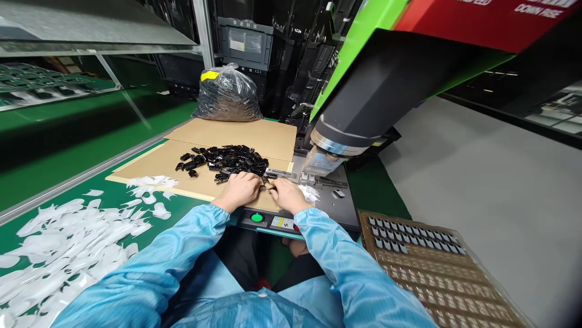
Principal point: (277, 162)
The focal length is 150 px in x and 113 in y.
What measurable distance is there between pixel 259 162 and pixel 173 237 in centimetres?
38.1

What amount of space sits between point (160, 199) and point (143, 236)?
0.123m

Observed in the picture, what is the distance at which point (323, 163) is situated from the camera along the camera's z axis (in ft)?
1.405

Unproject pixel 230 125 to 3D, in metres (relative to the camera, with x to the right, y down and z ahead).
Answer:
(-0.267, -0.280, 0.821)

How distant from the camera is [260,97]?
133.6 cm

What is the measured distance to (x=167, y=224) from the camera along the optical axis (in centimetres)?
38.2

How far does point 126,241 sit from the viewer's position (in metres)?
0.331

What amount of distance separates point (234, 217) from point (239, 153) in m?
0.324

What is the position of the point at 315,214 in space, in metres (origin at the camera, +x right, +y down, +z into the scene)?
(0.098, 0.178, 0.376)

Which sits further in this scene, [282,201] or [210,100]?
[210,100]

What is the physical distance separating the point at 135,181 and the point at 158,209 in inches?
6.40

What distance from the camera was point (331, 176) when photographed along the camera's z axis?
669mm

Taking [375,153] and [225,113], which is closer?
[225,113]

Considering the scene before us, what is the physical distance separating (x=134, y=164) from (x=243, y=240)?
515 mm

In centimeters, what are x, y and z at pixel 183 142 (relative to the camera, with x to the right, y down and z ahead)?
(-41.5, -12.1, 64.0)

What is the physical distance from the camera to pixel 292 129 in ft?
3.054

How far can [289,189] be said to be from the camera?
442 mm

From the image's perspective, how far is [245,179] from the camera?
1.429 feet

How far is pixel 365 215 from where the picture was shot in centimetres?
70.9

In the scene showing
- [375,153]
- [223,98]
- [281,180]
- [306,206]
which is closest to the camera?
[306,206]

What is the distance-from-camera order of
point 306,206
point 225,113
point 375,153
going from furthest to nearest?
point 375,153 > point 225,113 > point 306,206

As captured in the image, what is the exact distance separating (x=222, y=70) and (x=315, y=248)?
947 millimetres

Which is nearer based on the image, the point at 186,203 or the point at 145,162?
the point at 186,203
